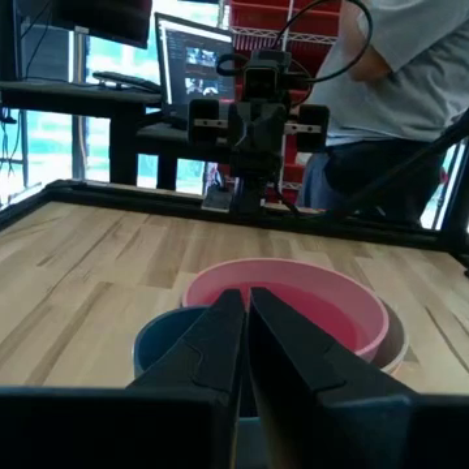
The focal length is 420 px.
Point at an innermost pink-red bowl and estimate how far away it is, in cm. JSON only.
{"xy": [330, 298], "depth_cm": 35.5}
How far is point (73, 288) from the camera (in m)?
0.488
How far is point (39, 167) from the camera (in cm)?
351.0
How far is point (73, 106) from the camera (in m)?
1.089
